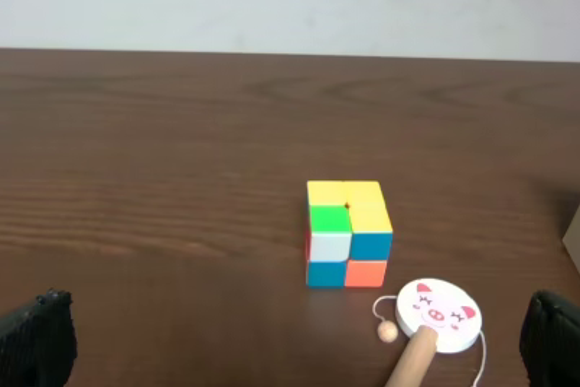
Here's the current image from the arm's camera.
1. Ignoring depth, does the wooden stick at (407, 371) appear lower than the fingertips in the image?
yes
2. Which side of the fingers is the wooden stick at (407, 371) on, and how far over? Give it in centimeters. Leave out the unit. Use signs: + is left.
-6.1
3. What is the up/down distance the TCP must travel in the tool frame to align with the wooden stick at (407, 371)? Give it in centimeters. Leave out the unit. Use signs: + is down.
+14.1
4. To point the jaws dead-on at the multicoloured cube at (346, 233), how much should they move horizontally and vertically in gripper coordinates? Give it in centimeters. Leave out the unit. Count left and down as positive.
(-3.2, +9.5)
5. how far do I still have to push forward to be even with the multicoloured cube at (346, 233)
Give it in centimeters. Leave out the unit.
15.9
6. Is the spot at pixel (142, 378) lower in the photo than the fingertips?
yes
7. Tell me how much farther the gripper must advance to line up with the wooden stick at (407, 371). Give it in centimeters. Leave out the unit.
10.0
